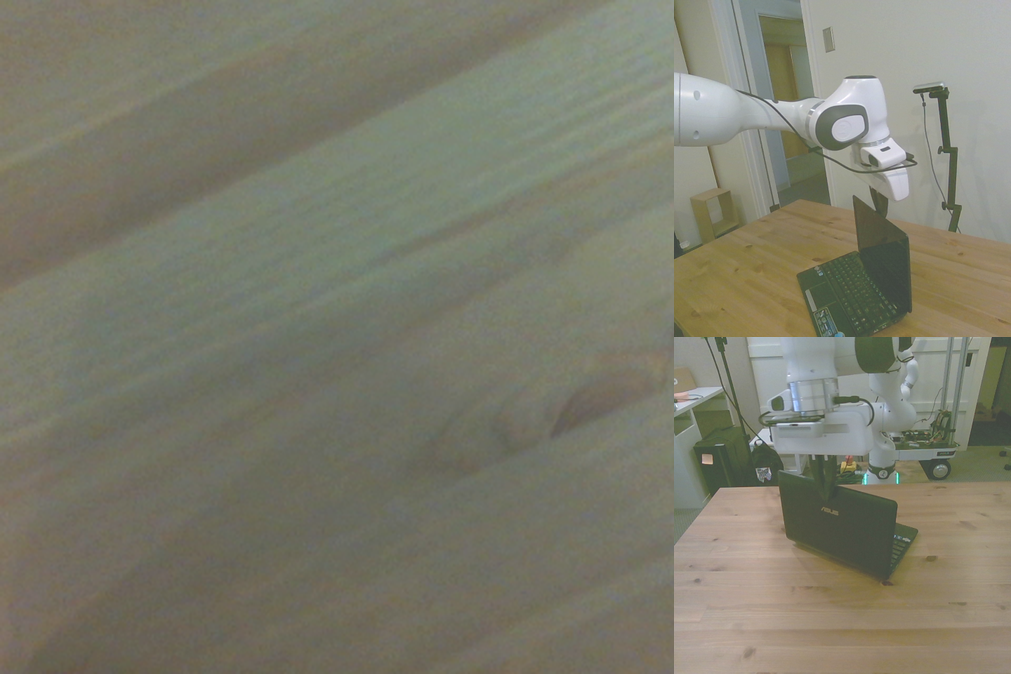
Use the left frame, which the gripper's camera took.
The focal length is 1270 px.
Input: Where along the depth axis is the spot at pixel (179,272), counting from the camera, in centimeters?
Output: 35.7 cm or so.
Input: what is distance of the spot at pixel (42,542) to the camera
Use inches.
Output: It's 13.6 in away.
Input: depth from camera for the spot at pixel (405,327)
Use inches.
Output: It's 13.7 in away.
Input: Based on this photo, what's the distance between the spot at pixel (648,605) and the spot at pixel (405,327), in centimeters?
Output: Around 9.5 cm, point to point.
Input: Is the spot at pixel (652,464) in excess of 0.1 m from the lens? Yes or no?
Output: Yes
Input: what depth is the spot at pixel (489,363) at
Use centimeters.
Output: 34.2 cm, roughly.
